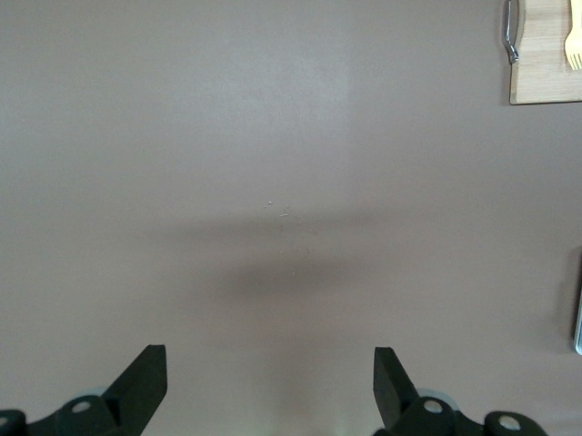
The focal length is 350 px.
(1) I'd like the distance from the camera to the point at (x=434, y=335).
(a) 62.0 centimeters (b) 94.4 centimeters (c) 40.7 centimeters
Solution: (a) 62.0 centimeters
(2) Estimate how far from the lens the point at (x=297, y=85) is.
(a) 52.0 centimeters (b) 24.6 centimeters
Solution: (a) 52.0 centimeters
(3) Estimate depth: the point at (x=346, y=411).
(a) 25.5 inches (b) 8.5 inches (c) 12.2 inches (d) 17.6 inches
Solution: (a) 25.5 inches
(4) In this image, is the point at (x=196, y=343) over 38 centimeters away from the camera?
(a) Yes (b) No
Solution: (a) Yes
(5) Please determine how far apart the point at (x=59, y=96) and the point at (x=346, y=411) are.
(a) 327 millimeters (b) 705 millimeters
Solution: (b) 705 millimeters
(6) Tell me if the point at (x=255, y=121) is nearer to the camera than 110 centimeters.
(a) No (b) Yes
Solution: (b) Yes
